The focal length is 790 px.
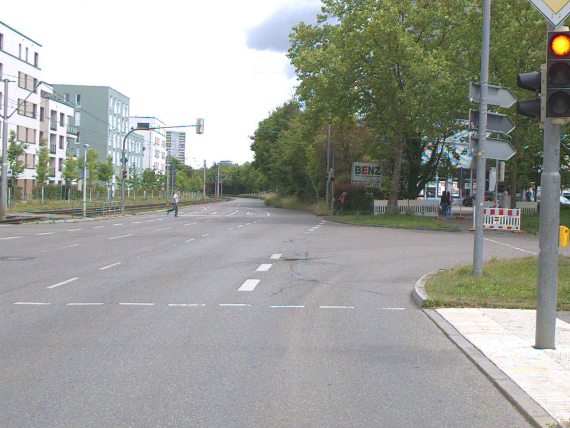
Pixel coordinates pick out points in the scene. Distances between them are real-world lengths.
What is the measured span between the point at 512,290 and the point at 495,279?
3.15 ft

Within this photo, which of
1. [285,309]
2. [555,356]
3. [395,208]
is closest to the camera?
[555,356]

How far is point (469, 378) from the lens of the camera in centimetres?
674

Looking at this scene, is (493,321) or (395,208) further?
(395,208)

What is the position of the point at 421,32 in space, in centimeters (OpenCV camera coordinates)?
(780, -987, 4442)

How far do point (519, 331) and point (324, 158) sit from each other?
52.7 meters

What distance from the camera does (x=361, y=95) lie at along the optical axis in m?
44.4

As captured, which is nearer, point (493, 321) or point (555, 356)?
point (555, 356)

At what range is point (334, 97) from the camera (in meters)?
46.7

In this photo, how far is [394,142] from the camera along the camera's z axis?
53781 millimetres

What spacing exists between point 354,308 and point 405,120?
36877 mm

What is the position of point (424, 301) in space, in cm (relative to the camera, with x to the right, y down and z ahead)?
(197, 118, 1103)

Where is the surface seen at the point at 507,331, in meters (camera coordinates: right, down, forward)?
(2.53, 1.27, 8.81)

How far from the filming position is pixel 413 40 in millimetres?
40205

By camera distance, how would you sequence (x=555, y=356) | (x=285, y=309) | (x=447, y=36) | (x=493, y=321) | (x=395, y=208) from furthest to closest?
(x=395, y=208) → (x=447, y=36) → (x=285, y=309) → (x=493, y=321) → (x=555, y=356)

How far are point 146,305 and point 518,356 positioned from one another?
216 inches

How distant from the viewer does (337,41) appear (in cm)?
4570

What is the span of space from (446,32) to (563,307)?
1403 inches

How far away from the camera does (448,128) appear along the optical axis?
46.2 metres

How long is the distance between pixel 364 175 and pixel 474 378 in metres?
48.6

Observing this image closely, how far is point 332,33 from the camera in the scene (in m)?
43.7

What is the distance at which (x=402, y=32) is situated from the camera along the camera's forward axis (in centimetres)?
4146

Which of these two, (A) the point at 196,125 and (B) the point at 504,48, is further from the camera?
(A) the point at 196,125
